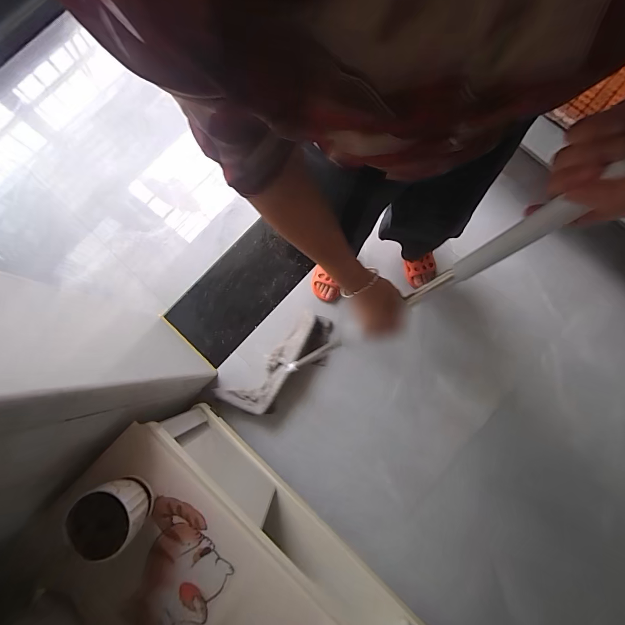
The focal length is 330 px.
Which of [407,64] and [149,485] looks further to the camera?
[149,485]

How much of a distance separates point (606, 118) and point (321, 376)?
101.0 centimetres

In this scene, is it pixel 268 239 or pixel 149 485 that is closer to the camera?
pixel 149 485

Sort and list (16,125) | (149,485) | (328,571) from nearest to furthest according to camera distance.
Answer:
(149,485) < (328,571) < (16,125)

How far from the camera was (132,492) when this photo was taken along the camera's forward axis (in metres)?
0.603

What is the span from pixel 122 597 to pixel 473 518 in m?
1.049

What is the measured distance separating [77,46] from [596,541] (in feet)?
10.113

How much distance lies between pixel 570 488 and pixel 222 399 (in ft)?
3.953

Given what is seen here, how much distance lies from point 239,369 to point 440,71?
1.059 metres

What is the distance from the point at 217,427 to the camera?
102.1cm

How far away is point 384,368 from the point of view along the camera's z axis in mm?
1154

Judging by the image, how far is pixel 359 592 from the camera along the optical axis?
921 mm

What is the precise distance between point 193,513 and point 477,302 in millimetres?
1020

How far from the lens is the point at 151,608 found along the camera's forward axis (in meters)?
0.644

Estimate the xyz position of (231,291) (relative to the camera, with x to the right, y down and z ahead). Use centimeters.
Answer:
(-29.5, -7.5, 119.0)

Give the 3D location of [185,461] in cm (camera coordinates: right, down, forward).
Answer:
(-27.3, 31.9, 70.4)

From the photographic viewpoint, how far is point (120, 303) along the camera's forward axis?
115.0 centimetres

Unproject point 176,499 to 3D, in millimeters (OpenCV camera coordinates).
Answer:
(-278, 382, 669)

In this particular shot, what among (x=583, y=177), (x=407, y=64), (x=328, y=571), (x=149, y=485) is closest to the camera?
(x=407, y=64)

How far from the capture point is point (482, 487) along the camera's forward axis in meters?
1.162

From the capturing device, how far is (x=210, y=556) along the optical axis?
2.125 feet

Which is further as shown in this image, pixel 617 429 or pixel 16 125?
pixel 16 125

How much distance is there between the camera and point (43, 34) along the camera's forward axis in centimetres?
142.9
